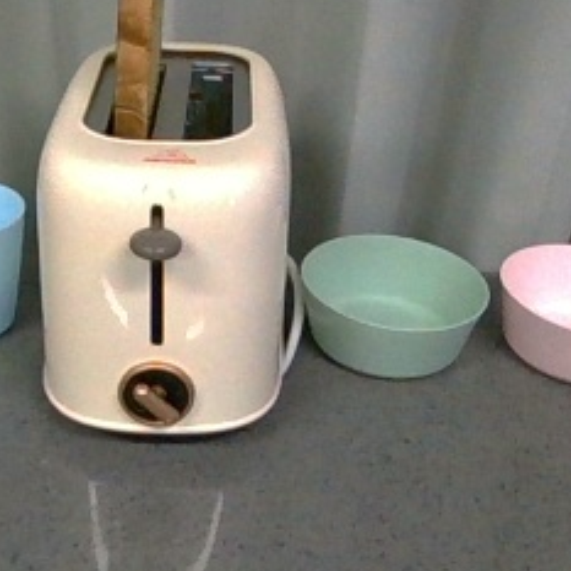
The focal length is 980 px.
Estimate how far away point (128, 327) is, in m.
0.49
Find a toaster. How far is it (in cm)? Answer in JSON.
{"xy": [162, 224], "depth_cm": 45.8}
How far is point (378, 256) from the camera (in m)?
0.68
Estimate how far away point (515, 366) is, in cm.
63.1
